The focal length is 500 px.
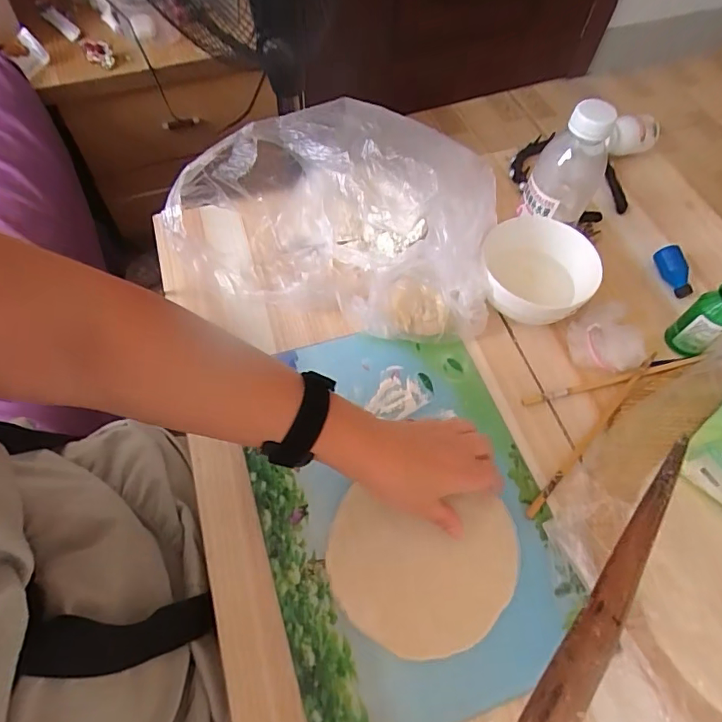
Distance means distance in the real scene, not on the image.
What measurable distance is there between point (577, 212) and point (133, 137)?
985 mm

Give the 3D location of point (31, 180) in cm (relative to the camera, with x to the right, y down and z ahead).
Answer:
(-52.0, -28.5, 78.3)

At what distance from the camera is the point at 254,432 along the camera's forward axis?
323 millimetres

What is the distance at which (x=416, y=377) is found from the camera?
0.513 meters

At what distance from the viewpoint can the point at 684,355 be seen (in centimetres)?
52.8

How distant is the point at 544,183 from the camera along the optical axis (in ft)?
1.697

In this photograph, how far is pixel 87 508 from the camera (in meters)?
0.346

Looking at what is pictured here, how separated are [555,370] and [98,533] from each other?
1.490ft

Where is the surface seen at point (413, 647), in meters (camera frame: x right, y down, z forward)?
(0.041, 0.223, 0.387)

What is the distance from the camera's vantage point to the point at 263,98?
0.964m

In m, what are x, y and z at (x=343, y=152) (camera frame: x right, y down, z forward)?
(-0.017, -0.201, 0.480)

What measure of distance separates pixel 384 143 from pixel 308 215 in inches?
5.82

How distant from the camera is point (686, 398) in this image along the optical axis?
482 mm

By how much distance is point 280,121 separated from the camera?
0.508 m

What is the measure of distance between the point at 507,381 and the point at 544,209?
0.189m

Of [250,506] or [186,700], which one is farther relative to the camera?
[250,506]

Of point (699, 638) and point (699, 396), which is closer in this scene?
point (699, 638)

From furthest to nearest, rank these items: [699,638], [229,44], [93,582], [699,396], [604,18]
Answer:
[604,18], [229,44], [699,396], [699,638], [93,582]

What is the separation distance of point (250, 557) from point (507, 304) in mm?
341

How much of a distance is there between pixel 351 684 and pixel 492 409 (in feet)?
0.862

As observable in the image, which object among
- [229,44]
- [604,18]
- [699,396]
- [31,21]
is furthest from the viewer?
[604,18]

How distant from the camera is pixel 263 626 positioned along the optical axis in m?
0.394
